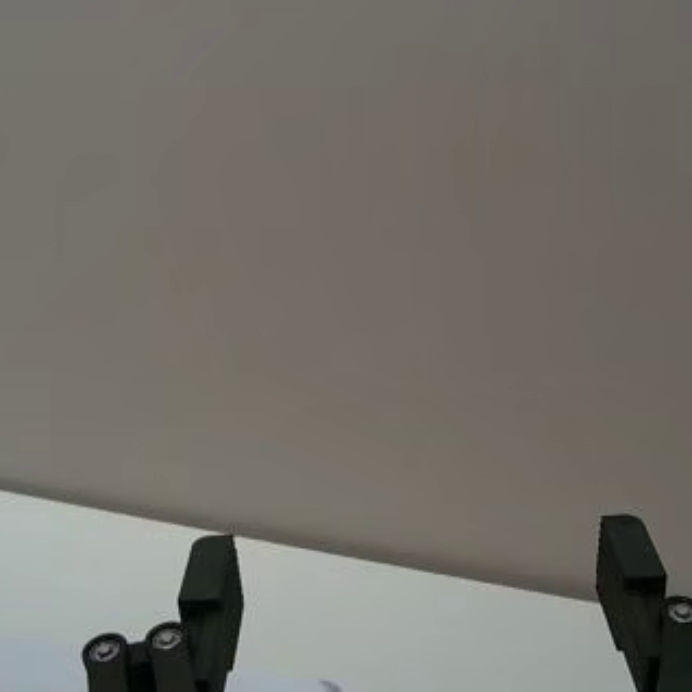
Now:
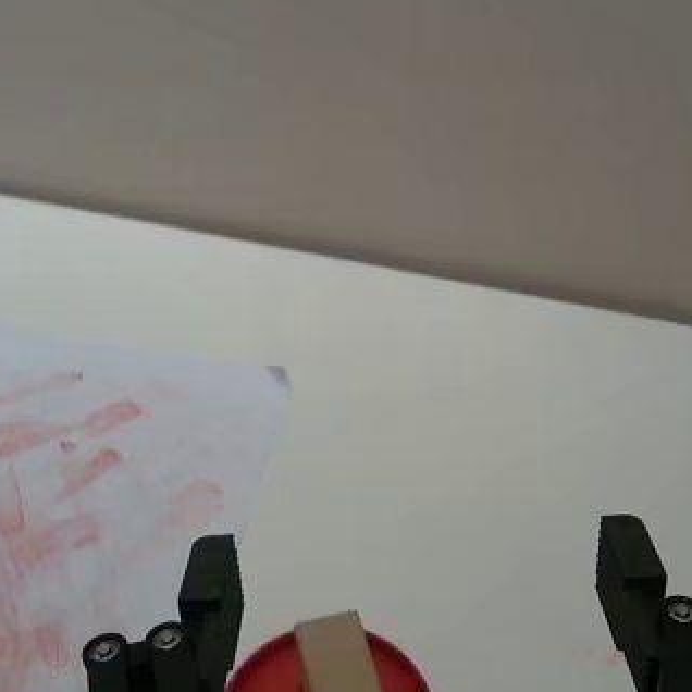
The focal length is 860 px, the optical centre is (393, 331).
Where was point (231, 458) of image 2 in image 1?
out of view
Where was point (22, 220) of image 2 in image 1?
[85, 530]
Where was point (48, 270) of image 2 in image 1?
[110, 582]
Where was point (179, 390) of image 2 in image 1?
out of view
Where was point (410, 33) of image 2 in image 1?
[447, 367]
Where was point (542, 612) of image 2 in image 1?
out of view
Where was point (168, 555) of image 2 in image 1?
out of view
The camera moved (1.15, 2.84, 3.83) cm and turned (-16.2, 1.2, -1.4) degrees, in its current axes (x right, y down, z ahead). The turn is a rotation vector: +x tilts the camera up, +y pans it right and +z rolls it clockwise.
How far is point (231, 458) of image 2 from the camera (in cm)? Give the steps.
Same point in image 1: out of view, so can't triangulate
Depth ≈ 33.9 cm
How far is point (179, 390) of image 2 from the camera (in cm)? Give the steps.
Same point in image 1: out of view, so can't triangulate
Depth ≈ 36.4 cm
